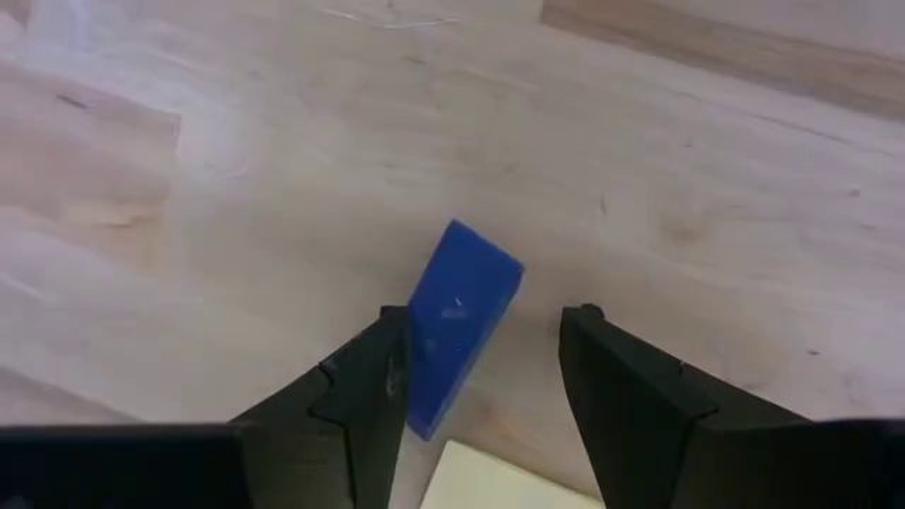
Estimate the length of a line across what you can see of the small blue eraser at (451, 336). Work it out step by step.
Actual size ≈ 1.9 cm
Edges: (407, 311), (480, 353)
Apparent size = √((480 - 407)² + (353 - 311)²) = 84 px
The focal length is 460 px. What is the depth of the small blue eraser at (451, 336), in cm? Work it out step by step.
Depth = focal length · actual size / apparent size = 460 · 1.9 / 84 = 10.4 cm
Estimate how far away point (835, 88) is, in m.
0.094
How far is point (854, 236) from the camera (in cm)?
9.7
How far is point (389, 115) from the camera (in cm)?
10.9
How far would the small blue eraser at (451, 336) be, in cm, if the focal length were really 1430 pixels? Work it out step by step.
Depth = focal length · actual size / apparent size = 1430 · 1.9 / 84 = 32.3 cm
